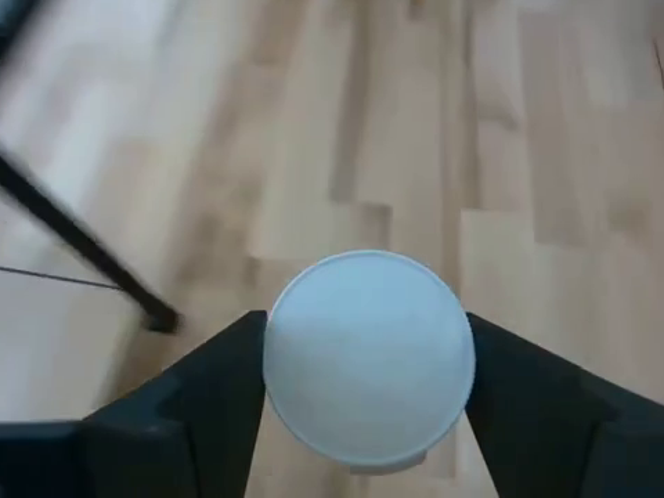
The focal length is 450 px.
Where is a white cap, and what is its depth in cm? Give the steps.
Location: (370, 360)
Edges: (292, 281), (443, 433)
Size in pixels = sqrt((443 - 292)**2 + (433 - 281)**2) = 214 px
Actual size ~ 4.5 cm
Depth = focal length * actual size / size in pixels = 450 * 4.5 / 214 = 9.5 cm
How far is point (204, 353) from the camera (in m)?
0.08
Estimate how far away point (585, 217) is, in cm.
26.9
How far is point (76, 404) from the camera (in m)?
0.21
